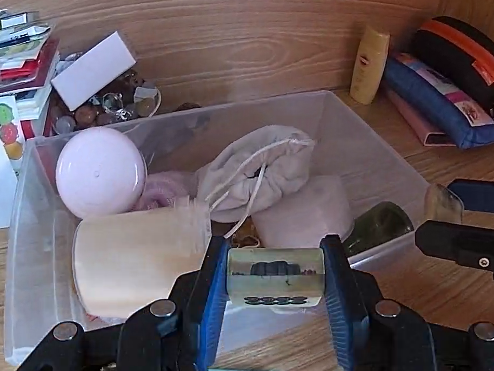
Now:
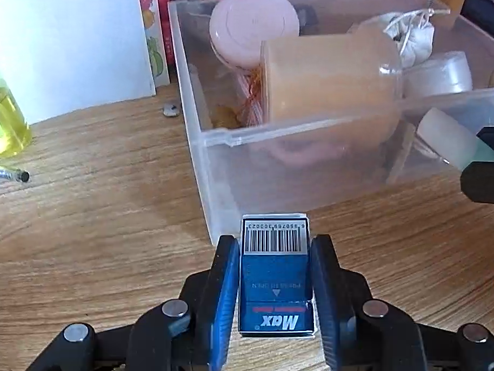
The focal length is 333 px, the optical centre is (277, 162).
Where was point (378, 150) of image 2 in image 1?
hidden
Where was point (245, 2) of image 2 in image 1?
[86, 150]
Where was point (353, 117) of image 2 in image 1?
hidden
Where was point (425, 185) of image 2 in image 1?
[287, 338]
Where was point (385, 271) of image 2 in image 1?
out of view
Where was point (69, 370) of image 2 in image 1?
on the gripper
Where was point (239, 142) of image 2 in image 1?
hidden
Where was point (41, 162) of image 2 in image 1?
out of view
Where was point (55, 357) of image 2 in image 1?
on the gripper
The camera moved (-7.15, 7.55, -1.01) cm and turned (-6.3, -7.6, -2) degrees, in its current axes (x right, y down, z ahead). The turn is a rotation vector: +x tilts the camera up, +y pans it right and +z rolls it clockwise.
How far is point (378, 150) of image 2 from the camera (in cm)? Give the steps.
Match in image 1: hidden, so can't triangulate
Depth: about 16.6 cm
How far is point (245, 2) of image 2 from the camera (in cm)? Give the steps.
Match in image 1: (86, 150)
Lens distortion: too large to triangulate
Depth: about 20.6 cm
